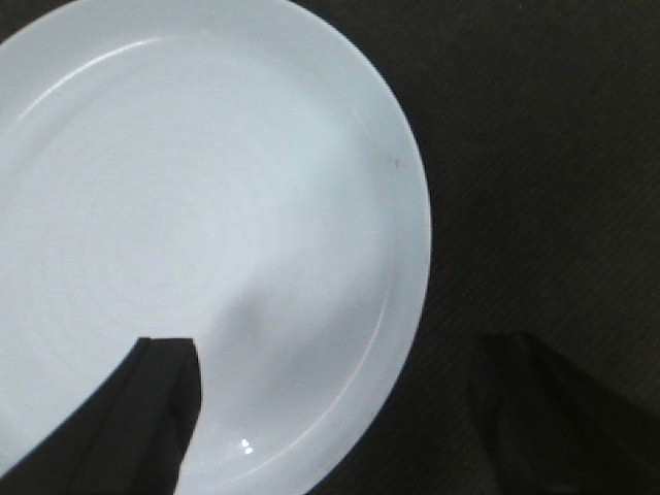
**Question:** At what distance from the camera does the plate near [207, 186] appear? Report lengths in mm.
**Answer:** Roughly 185 millimeters

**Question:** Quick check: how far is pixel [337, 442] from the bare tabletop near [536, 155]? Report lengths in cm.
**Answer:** Roughly 11.5 centimeters

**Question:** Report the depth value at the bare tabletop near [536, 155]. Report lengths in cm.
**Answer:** Roughly 17.8 centimeters

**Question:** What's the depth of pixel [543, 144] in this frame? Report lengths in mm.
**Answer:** Roughly 179 millimeters

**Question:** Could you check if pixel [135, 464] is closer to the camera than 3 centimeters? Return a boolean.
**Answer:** False

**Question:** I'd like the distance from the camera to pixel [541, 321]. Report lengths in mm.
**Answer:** Roughly 166 millimeters

